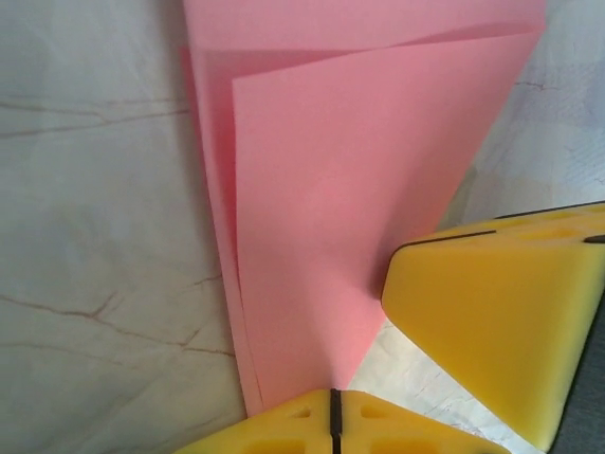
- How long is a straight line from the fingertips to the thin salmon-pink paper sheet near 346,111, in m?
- 0.064 m
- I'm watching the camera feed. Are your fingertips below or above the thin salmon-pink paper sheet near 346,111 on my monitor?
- below
